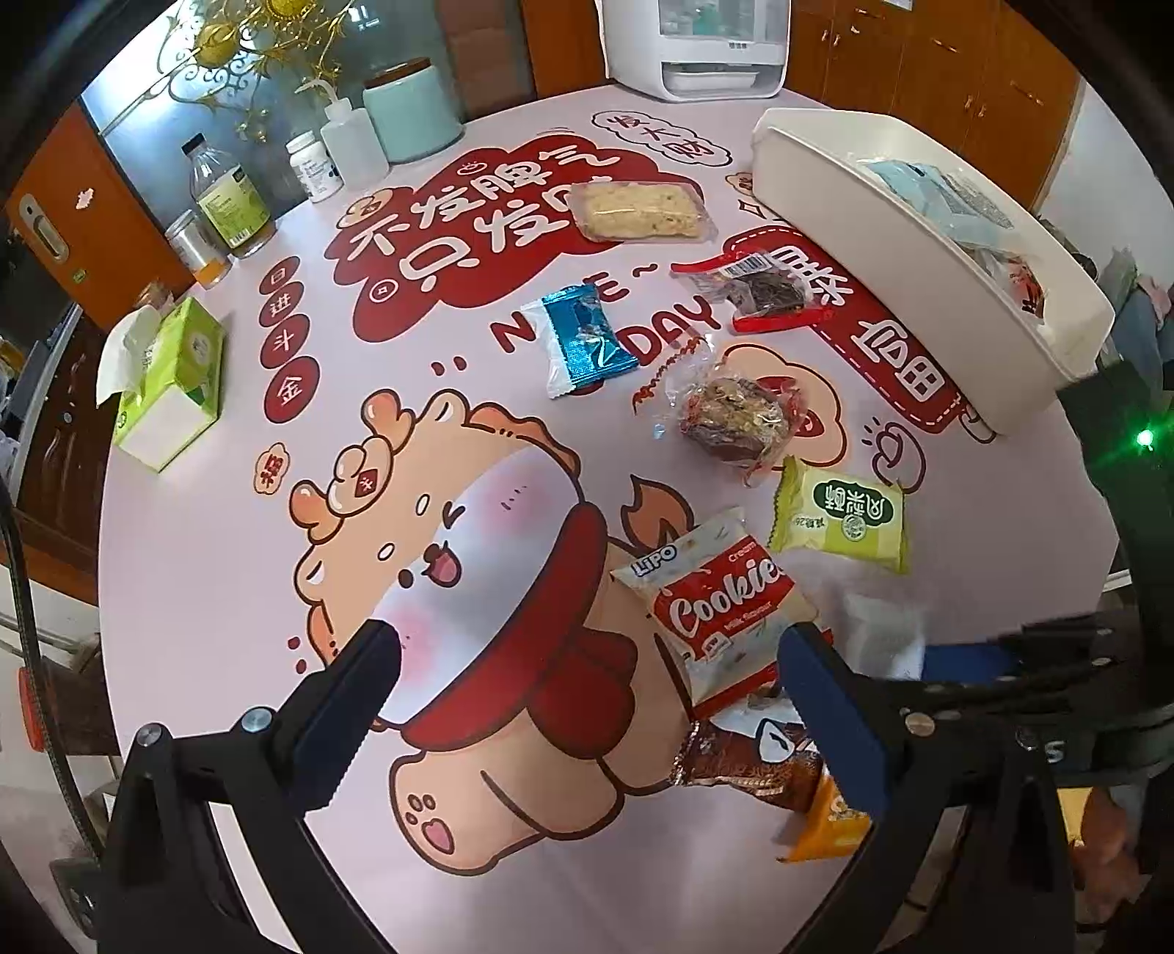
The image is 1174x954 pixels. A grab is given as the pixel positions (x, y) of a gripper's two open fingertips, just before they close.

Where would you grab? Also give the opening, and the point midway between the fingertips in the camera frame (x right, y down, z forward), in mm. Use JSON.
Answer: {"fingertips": [[642, 434], [806, 427]], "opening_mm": 89, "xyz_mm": [74, -34, 220]}

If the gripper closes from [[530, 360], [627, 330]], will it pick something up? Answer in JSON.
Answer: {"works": true}

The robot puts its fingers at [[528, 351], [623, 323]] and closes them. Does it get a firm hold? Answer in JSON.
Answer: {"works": true}

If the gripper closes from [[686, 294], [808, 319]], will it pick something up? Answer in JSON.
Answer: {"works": false, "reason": "slips"}

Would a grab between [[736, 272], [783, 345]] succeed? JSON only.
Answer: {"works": true}

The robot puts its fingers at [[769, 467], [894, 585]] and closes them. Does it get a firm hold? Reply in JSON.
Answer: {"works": false, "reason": "blocked"}

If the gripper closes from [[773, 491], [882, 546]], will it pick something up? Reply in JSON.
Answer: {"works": false, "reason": "finger_hits_object"}

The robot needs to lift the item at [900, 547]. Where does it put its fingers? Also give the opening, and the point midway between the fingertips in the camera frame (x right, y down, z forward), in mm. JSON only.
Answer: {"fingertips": [[835, 580], [842, 469]], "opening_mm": 61, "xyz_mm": [128, 12, 198]}

